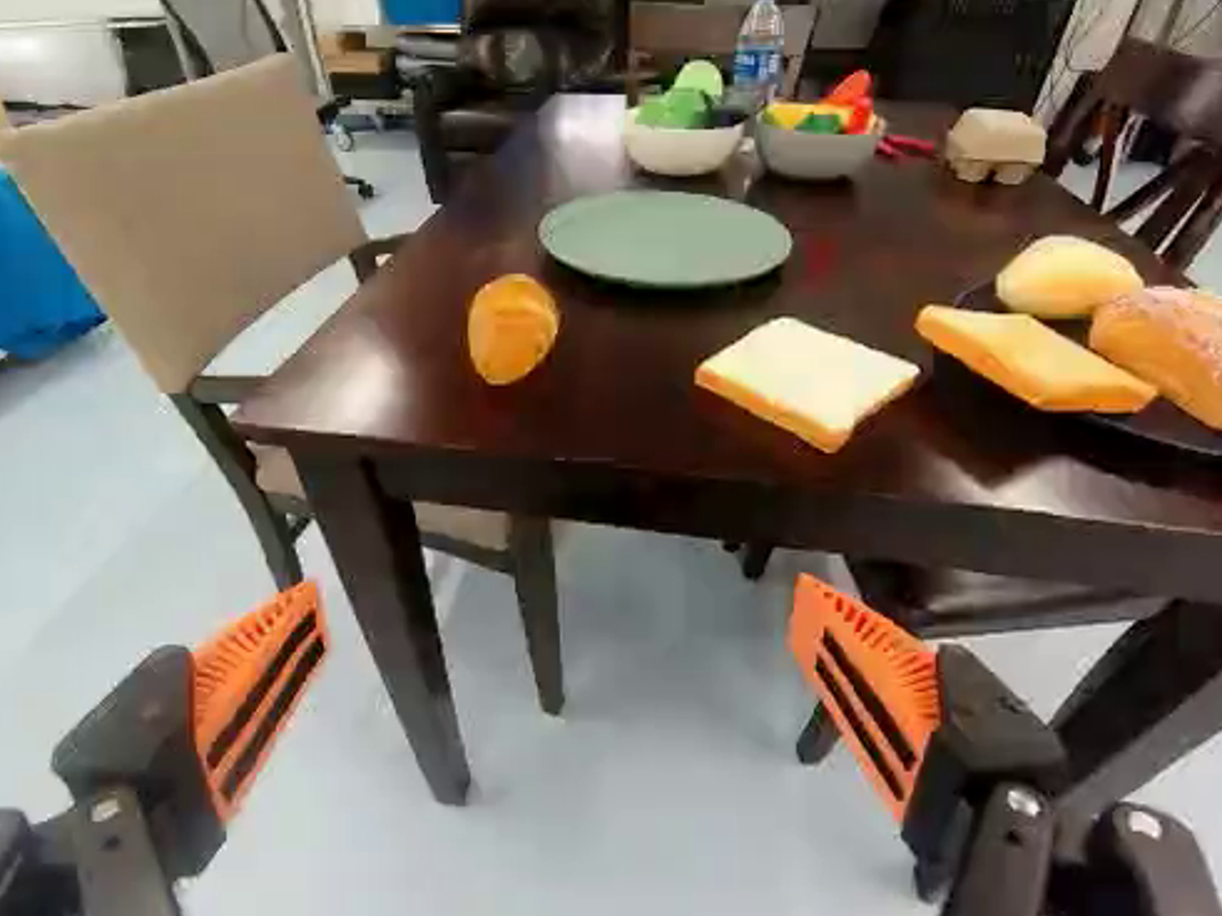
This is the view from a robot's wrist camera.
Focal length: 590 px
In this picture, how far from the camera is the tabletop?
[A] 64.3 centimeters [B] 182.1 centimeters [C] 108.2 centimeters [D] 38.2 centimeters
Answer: D
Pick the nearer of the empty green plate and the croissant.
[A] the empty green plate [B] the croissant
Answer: B
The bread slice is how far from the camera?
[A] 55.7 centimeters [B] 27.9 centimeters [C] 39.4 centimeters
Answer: C
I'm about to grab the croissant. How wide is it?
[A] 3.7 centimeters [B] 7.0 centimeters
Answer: B
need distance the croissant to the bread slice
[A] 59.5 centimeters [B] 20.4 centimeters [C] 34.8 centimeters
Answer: B
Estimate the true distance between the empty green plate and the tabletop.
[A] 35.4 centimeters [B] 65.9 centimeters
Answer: A
